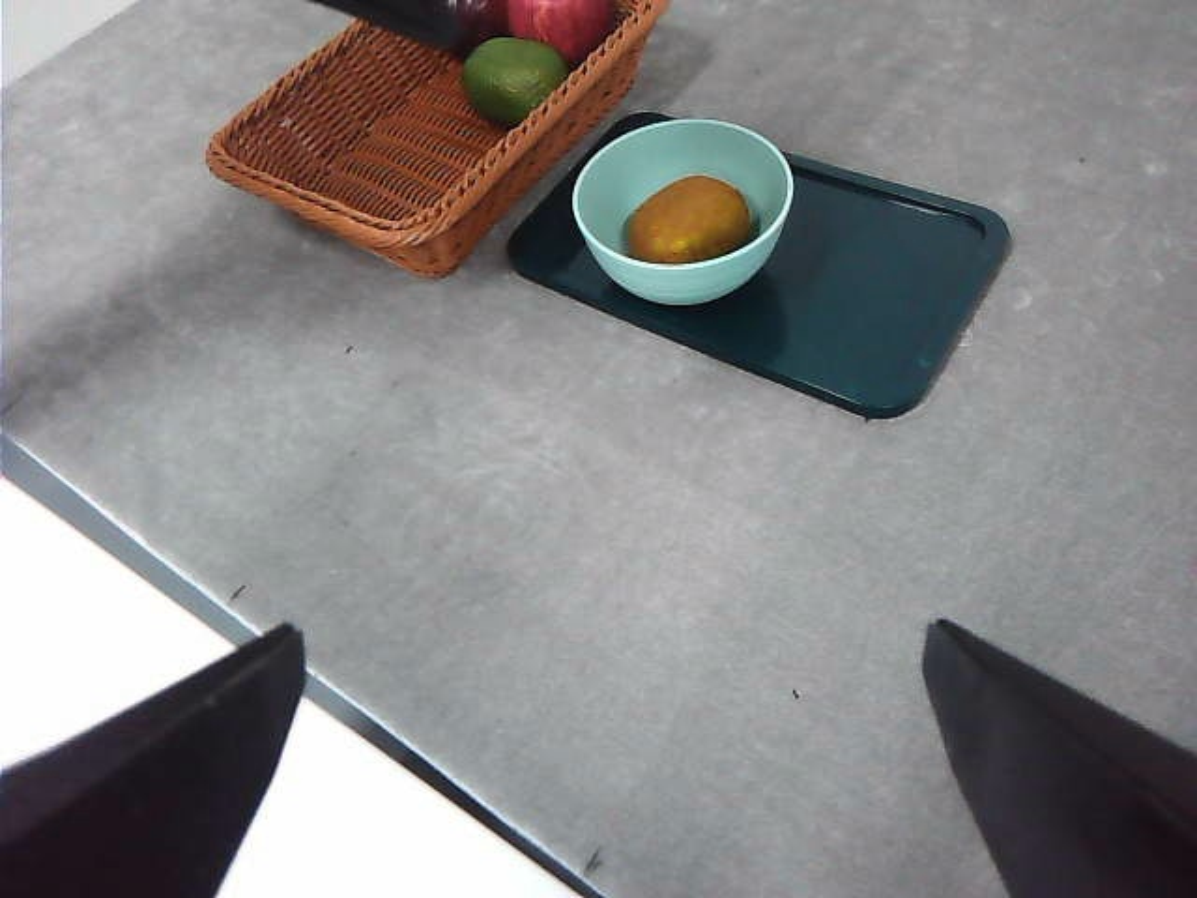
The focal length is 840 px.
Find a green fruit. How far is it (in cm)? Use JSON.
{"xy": [511, 79], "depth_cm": 54.1}
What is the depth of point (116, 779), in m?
0.08
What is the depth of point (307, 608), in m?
0.41
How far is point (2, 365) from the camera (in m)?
0.53
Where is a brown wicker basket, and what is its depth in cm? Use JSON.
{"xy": [374, 150], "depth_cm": 59.1}
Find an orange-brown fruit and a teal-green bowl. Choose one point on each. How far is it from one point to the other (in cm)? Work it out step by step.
Orange-brown fruit: at (689, 219), depth ≈ 46.3 cm
Teal-green bowl: at (608, 195), depth ≈ 49.2 cm
Offset across the image ≈ 4.9 cm
Depth offset = 49.2 − 46.3 = 2.9 cm
Total distance = √(offset across the image² + depth offset²) = √(4.9² + 2.9²) = 5.7 cm
